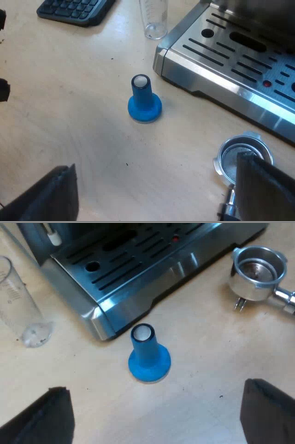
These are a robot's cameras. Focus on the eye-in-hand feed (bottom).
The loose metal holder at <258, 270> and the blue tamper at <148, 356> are 17 cm apart.
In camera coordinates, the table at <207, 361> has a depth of 33 cm.
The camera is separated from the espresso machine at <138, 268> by 35 cm.
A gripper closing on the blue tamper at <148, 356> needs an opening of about 4 cm.
